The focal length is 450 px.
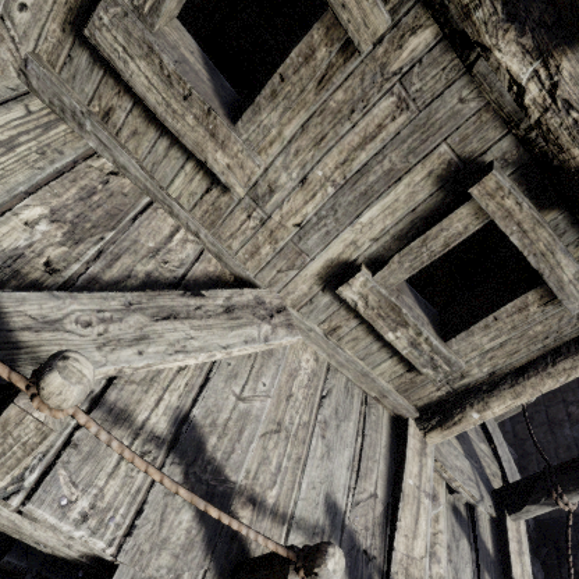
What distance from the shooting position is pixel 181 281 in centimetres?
331

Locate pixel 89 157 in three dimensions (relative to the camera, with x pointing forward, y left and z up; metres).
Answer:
(3.29, 1.42, 0.91)

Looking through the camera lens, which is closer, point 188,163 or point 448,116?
point 448,116

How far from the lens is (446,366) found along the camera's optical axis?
3.91 m

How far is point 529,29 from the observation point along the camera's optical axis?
2.57 metres

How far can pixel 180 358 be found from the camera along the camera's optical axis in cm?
282

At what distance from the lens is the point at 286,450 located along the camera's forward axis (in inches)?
126

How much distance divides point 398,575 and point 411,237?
2.67 m

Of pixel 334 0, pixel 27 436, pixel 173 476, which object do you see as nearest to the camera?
pixel 27 436

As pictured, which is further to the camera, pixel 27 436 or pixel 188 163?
pixel 188 163

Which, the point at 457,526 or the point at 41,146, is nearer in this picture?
the point at 41,146

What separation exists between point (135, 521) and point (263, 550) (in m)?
0.90

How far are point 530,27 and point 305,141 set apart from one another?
1388 mm

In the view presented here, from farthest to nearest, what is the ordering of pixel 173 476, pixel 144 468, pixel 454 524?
pixel 454 524
pixel 173 476
pixel 144 468

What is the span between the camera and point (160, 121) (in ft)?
10.8

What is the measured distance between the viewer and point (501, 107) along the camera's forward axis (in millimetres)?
2859

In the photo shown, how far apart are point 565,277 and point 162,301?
2840mm

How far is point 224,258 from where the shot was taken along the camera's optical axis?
3.71m

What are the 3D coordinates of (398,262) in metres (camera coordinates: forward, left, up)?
(3.47, -0.84, 0.18)

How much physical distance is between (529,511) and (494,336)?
292 centimetres

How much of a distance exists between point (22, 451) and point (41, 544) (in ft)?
2.10

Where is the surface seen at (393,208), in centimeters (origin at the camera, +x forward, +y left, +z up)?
(333, -75, 56)

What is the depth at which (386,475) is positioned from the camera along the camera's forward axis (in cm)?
392
